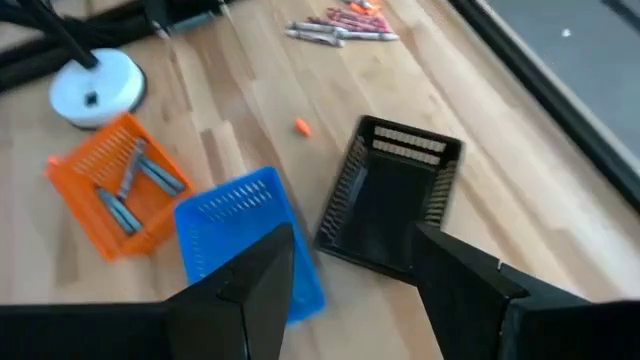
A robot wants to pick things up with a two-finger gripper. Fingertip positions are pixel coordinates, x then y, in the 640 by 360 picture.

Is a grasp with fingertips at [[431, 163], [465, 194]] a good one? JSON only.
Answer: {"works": false, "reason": "off_balance"}

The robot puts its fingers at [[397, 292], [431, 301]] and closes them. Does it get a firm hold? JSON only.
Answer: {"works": false, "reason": "finger_hits_object"}

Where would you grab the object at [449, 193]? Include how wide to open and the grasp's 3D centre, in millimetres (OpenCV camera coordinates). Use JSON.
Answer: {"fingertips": [[421, 211], [453, 221]], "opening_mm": 33, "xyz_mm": [115, 38, 335]}

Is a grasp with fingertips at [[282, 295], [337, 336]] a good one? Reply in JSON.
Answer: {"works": true}

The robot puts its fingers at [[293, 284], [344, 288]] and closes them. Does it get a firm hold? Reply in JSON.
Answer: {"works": true}

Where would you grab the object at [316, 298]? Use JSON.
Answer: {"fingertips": [[299, 283], [338, 286]]}

